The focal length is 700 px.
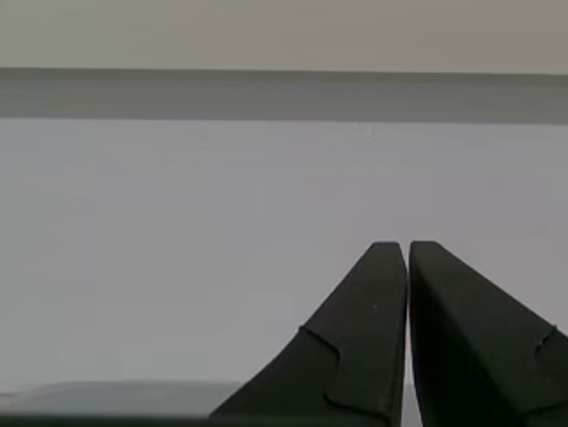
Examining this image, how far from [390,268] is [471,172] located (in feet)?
1.485

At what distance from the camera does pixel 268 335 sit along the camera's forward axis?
59.5cm

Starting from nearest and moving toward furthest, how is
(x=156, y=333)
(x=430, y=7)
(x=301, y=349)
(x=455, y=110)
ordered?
(x=301, y=349)
(x=430, y=7)
(x=455, y=110)
(x=156, y=333)

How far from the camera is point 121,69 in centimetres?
46.4

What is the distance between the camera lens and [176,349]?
1.987 feet

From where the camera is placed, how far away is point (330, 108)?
513 millimetres

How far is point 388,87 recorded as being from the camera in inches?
19.80

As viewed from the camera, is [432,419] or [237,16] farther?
[237,16]

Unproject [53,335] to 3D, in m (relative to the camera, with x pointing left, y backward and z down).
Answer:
(0.191, -0.606, 0.101)

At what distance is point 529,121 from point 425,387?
1.504 ft

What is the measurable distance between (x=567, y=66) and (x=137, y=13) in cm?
28.5

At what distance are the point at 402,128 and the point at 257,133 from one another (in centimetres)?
10.9

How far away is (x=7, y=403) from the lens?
0.621m

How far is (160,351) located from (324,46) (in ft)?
0.998

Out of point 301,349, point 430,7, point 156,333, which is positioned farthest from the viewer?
point 156,333

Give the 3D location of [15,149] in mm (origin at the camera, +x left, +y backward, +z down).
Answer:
(203, -539, -49)

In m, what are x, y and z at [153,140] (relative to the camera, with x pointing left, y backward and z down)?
(0.098, -0.531, -0.055)

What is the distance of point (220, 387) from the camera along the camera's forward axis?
24.11 inches

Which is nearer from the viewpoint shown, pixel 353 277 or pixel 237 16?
pixel 353 277

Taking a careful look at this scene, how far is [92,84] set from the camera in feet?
1.685

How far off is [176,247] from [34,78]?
16.6 cm

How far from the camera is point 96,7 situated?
44.5 cm

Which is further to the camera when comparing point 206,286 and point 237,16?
point 206,286
